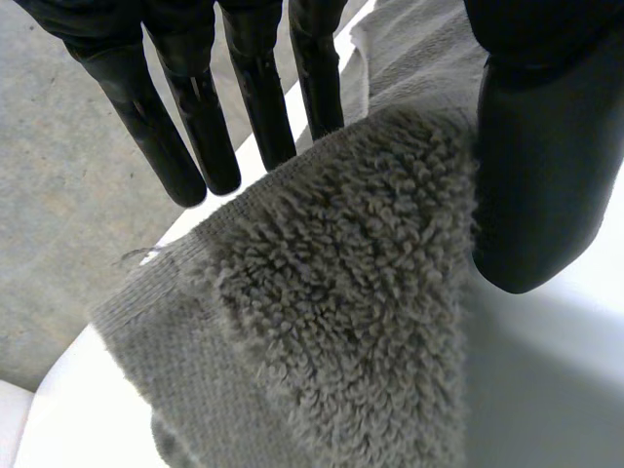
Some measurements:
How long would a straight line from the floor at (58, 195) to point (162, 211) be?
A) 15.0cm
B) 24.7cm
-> A)
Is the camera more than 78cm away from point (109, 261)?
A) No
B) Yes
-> A)
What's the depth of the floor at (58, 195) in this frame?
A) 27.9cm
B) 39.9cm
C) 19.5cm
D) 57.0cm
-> D)
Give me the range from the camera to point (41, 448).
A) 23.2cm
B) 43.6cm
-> B)
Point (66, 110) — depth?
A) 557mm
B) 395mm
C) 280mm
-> A)
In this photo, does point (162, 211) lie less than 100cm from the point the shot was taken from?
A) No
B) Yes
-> B)
